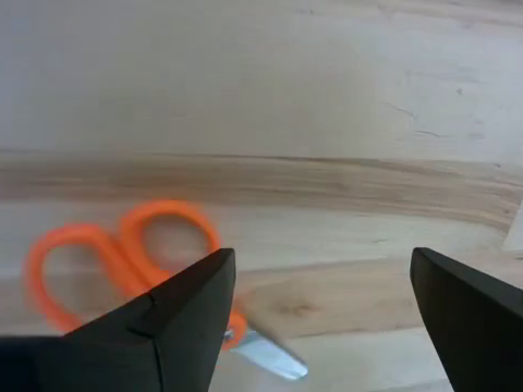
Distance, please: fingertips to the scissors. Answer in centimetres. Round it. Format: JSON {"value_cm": 7}
